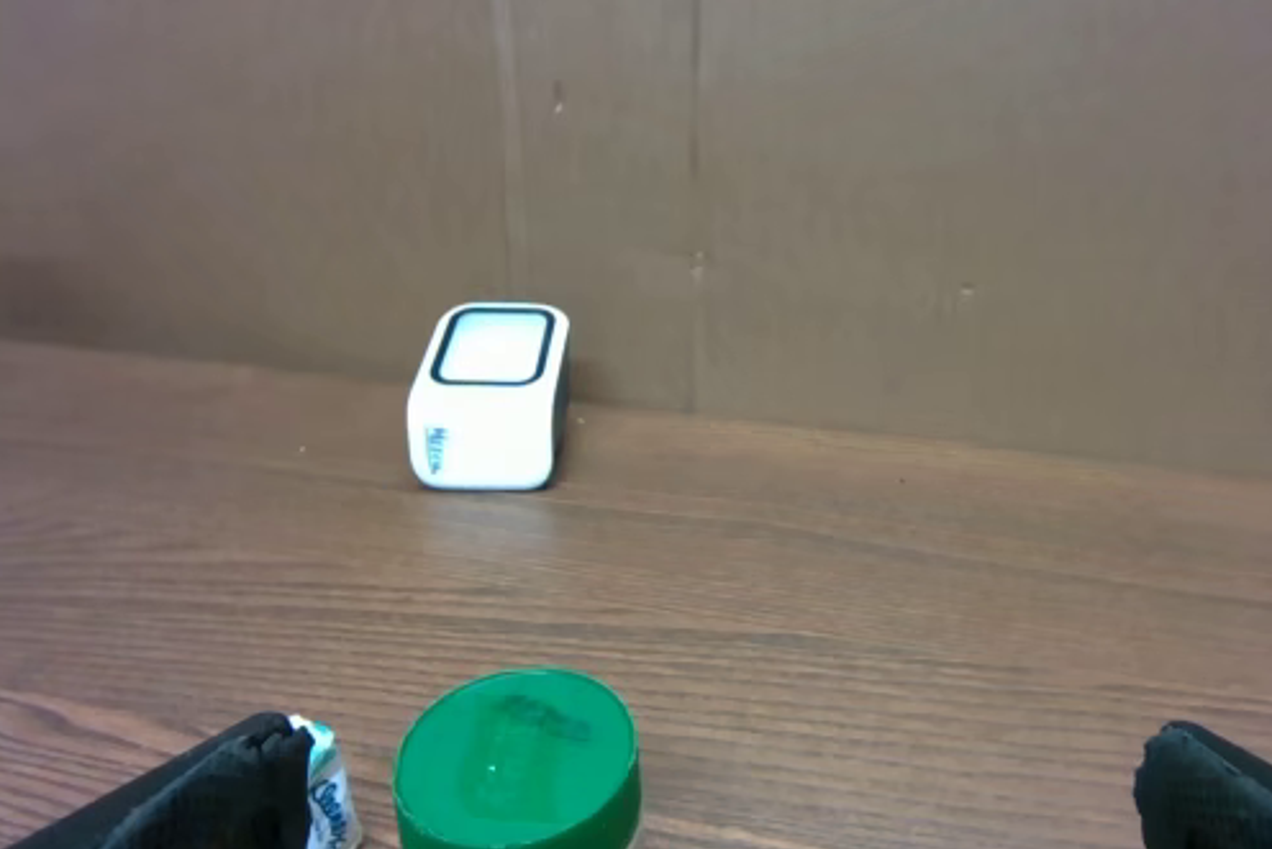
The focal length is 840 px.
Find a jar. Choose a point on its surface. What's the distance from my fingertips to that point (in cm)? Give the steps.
Where the fingertips would meet: pixel (742, 761), depth: about 9.5 cm
Jar: pixel (514, 778), depth: about 21.4 cm
Forward = object depth - fingertip depth = 21.4 - 9.5 = 11.9 cm
Right of the fingertips: about -5.9 cm
Down from the fingertips: about 4.8 cm
Distance = sqrt(forward^2 + right^2 + down^2) = sqrt(11.9^2 + (-5.9)^2 + 4.8^2) = 14.1 cm
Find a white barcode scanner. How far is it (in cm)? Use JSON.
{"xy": [491, 380], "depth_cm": 52.6}
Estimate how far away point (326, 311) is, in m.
0.69
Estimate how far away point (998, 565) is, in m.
0.47
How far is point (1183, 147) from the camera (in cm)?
51.6
